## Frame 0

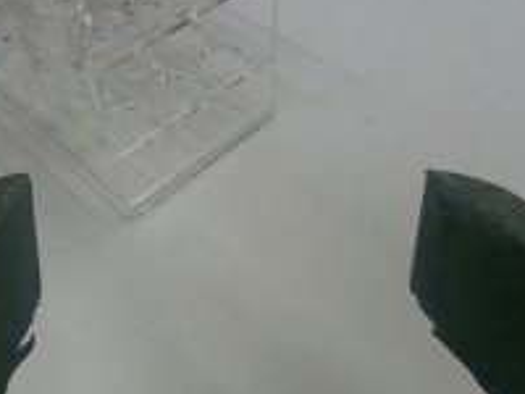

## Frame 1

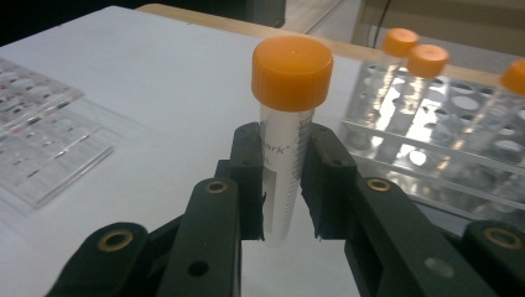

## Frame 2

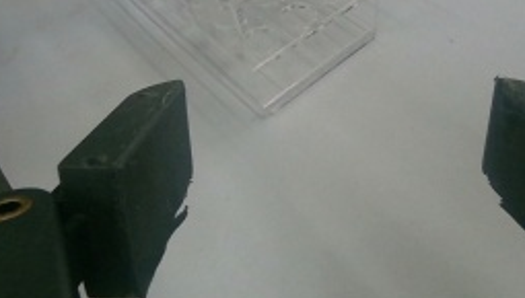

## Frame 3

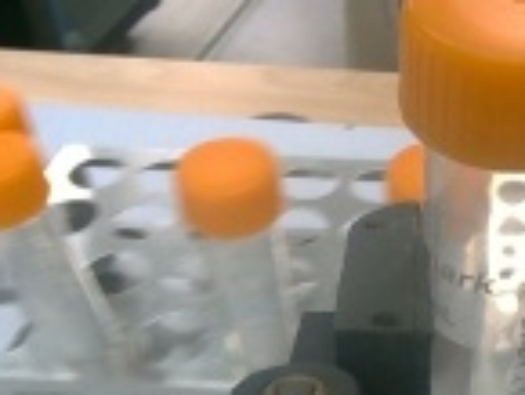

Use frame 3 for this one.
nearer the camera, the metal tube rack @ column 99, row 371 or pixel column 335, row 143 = metal tube rack @ column 99, row 371
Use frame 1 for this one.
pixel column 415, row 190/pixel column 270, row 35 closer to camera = pixel column 415, row 190
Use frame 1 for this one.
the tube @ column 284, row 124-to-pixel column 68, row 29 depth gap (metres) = 0.407
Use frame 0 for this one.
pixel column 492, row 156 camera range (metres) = 0.238
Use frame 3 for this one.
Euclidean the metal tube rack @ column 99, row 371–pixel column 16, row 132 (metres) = 0.060
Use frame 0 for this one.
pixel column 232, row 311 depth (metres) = 0.193
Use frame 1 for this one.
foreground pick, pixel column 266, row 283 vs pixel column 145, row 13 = pixel column 266, row 283
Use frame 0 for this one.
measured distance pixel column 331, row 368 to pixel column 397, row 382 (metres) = 0.020
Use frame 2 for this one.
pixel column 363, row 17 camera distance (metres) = 0.245
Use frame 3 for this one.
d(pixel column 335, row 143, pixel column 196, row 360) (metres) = 0.230
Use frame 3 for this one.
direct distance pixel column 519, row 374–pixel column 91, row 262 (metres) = 0.168
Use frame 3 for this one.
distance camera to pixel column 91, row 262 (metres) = 0.236
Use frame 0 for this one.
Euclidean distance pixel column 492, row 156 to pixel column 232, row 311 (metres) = 0.122
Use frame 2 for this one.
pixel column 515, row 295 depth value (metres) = 0.157
